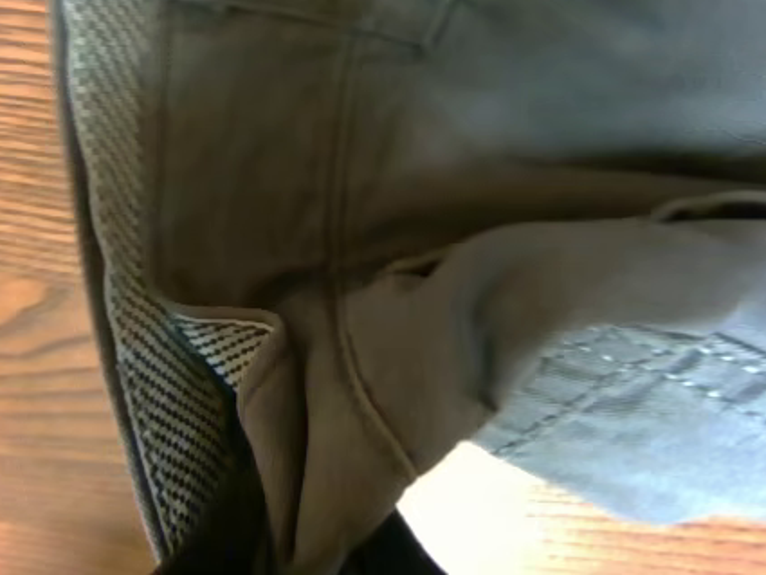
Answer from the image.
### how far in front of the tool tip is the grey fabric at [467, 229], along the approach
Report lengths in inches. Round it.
The grey fabric at [467, 229]: 2in.

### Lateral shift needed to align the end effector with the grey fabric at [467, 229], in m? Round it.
0.04m to the right to line up with the grey fabric at [467, 229].

